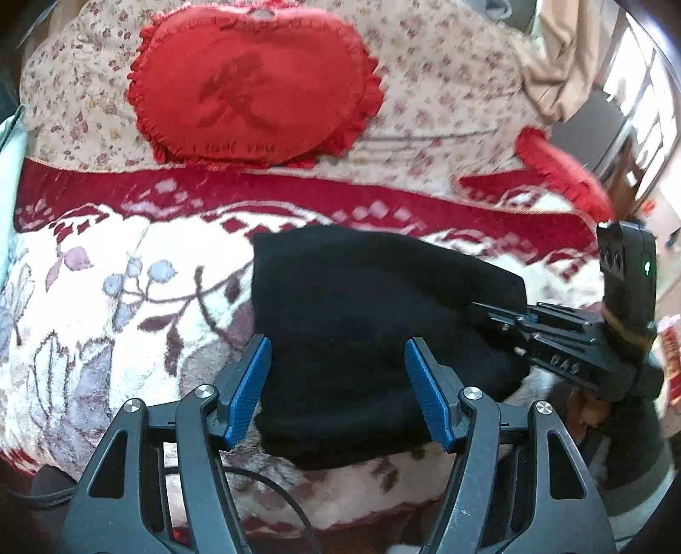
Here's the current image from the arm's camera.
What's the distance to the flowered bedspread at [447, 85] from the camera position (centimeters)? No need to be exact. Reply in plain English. Measured from the camera, the flowered bedspread at [447, 85] is 48 centimeters away.
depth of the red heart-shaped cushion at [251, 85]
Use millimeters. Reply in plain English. In this image, the depth of the red heart-shaped cushion at [251, 85] is roughly 282 millimeters.
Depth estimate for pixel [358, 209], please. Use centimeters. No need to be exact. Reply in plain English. Along the camera's viewing axis, pixel [358, 209] is 31 centimeters out.
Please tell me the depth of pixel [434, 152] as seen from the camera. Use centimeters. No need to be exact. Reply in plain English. Pixel [434, 152] has a depth from the camera of 52 centimeters.
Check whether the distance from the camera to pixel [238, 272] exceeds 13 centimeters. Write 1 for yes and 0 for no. 1
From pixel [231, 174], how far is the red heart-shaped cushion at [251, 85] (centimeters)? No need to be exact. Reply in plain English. The 3D distance between pixel [231, 174] and the red heart-shaped cushion at [251, 85] comes to 14 centimeters.
